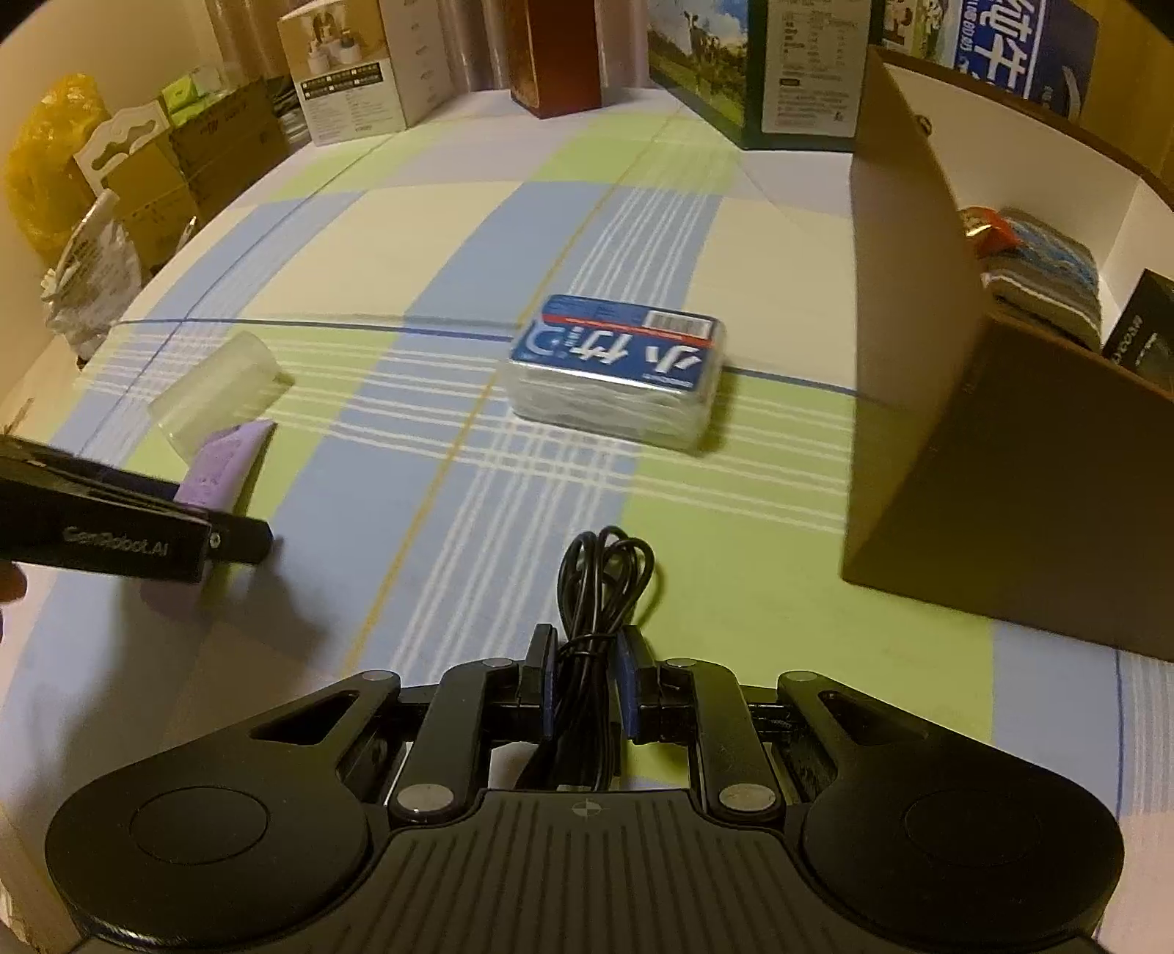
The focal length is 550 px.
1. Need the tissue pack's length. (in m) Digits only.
0.081
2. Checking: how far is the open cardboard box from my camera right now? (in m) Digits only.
0.119
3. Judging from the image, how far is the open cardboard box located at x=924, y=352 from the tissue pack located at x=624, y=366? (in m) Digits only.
0.109
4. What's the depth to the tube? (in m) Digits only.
0.213
